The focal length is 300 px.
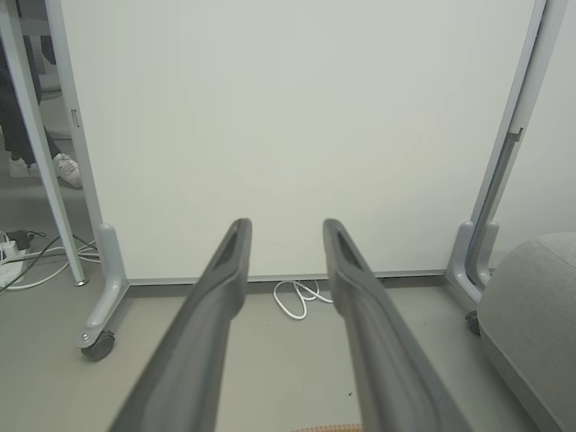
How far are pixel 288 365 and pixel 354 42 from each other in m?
0.723

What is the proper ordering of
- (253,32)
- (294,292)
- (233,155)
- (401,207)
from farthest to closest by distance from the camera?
1. (294,292)
2. (401,207)
3. (233,155)
4. (253,32)

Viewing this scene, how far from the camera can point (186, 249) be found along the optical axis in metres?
0.784

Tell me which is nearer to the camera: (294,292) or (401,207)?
(401,207)

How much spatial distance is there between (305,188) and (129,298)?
23.67 inches

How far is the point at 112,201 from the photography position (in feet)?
2.330

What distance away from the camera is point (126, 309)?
0.817 metres

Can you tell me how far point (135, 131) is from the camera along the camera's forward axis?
643 millimetres

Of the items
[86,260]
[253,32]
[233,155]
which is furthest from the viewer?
[86,260]

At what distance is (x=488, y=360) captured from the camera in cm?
69.4

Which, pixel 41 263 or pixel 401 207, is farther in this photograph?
pixel 41 263

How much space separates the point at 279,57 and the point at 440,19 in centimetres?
34.9

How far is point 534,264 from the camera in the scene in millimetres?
524

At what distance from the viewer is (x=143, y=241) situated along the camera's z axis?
765mm

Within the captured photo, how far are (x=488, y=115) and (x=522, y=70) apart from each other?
12.1 cm

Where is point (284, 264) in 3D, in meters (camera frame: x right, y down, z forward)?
(-0.007, 0.136, 0.831)

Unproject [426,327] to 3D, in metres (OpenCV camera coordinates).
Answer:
(0.375, 0.302, 0.785)

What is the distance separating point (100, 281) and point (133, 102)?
0.596 m

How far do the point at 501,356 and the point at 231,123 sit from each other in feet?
2.460

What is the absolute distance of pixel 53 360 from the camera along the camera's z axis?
0.667 meters

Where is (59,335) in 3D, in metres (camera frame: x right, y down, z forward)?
(-0.568, 0.297, 0.735)

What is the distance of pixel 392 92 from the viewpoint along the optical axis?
64.6 cm

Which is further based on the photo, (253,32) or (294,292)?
(294,292)
